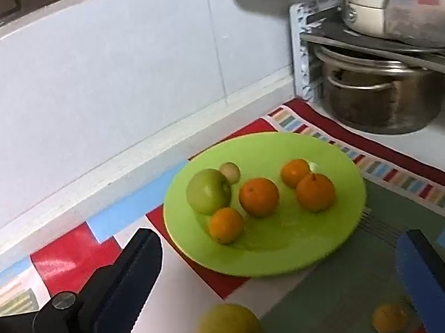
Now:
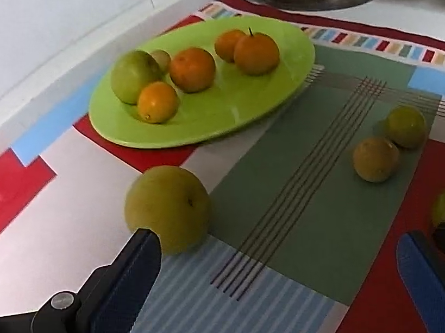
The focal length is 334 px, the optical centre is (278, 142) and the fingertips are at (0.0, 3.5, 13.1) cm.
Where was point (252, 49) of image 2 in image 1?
[313, 191]
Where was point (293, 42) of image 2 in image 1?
[349, 183]
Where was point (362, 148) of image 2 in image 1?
[380, 313]
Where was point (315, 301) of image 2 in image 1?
out of view
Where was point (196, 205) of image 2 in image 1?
out of view
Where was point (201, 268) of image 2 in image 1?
out of view
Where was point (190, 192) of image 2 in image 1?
[249, 329]
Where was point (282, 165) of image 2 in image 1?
[320, 305]
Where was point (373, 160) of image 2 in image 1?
[387, 323]
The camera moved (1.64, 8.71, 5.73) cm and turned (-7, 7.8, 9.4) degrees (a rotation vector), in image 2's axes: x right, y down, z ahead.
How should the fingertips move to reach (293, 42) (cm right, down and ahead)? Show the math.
Same point in image 1: (349, 183)
Lens distortion: small
Corrected for the turn = (349, 183) rotated by (7, -7.8, -9.4) degrees = (305, 134)
Shift in y = 134 − 42 = 92 px
Pixels from centre = 134 − 142 = -8 px
Depth = (focal length × move down − pixels from centre × move ahead) ÷ shift = (334 × 8.71 − (-8) × 5.73) ÷ 92 = (2909.14 − (-45.84)) ÷ 92 = 2954.98 ÷ 92 = 32.1 cm
Right of the camera ≈ 1.5 cm
Down from the camera ≈ -10.0 cm
From the fingertips = (right, down, depth) − fingertips = (1.5, -10.0, 32.1) − (0.0, 3.5, 13.1) = (1.5, -13.5, 19.0) cm
Is that point where the fingertips would close? no
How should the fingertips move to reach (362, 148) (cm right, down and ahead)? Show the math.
Same point in image 1: (380, 313)
Lens distortion: too large to triangulate
Depth ≈ 19.3 cm
Right of the camera = (x − centre x) × depth ÷ focal length = (362 − 278) × 19.3 ÷ 334 = 4.9 cm
Down from the camera = (y − centre y) × depth ÷ focal length = (148 − 142) × 19.3 ÷ 334 = 0.3 cm
From the fingertips = (right, down, depth) − fingertips = (4.9, 0.3, 19.3) − (0.0, 3.5, 13.1) = (4.9, -3.2, 6.2) cm
Is that point where the fingertips would close? no
